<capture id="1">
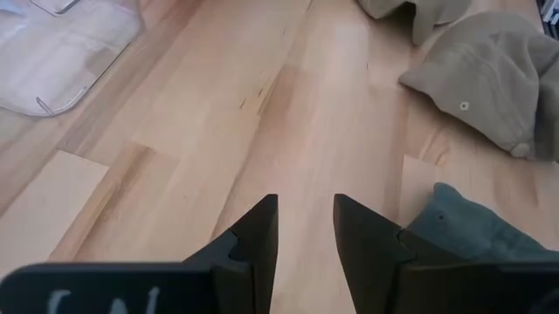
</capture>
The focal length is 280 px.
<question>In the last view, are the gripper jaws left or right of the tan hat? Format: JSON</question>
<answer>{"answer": "left"}</answer>
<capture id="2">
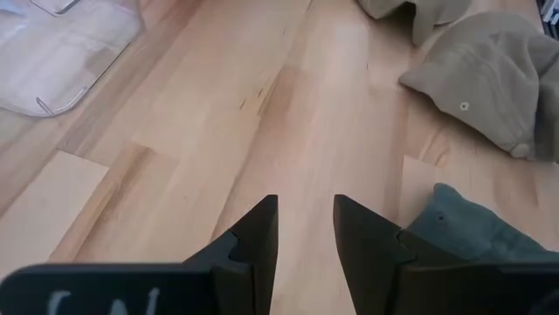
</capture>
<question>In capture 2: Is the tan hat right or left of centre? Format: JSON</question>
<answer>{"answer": "right"}</answer>
